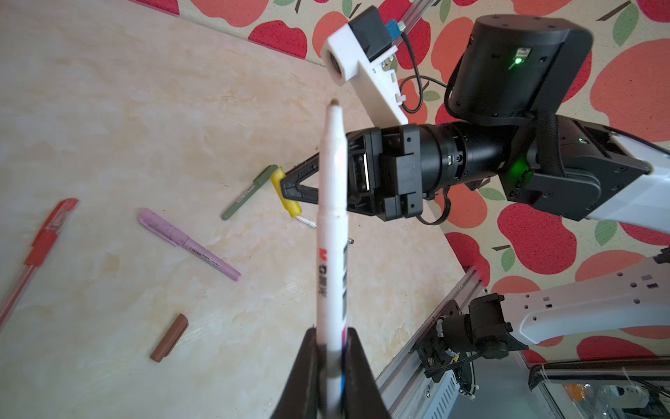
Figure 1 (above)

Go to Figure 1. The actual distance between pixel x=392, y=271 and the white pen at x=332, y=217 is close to 18.5 in.
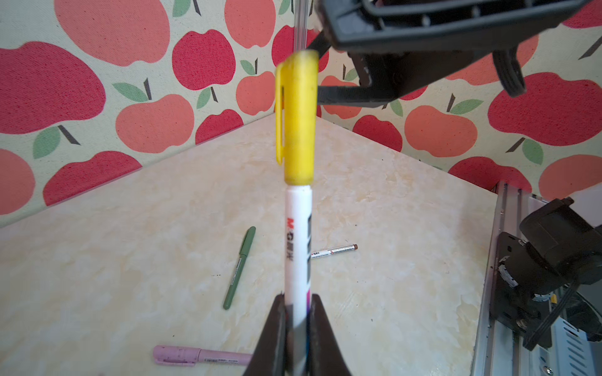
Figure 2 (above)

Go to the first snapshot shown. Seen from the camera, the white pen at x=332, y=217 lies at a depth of 2.7 in.
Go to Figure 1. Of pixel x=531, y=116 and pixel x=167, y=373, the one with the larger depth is pixel x=167, y=373.
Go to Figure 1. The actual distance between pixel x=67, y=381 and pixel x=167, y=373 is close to 2.9 in.
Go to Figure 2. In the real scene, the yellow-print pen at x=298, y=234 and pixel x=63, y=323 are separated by 16.5 in, point to point.
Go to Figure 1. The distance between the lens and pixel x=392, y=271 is 19.7 in.
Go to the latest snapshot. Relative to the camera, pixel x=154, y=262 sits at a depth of 14.0 in.
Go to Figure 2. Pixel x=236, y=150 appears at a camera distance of 24.1 in.
